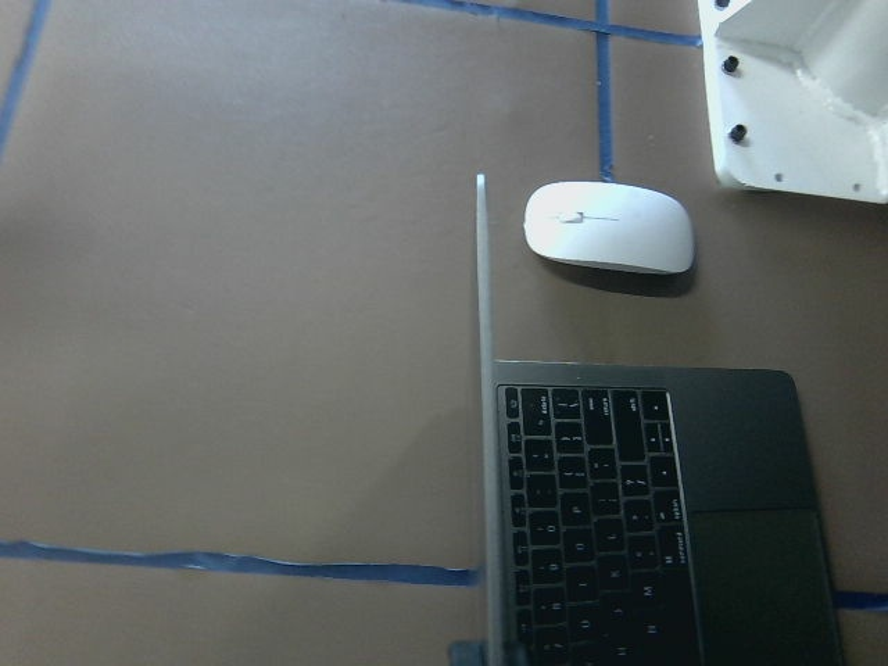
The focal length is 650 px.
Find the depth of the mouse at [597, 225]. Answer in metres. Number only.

0.406

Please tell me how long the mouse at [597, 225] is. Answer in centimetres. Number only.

11.1

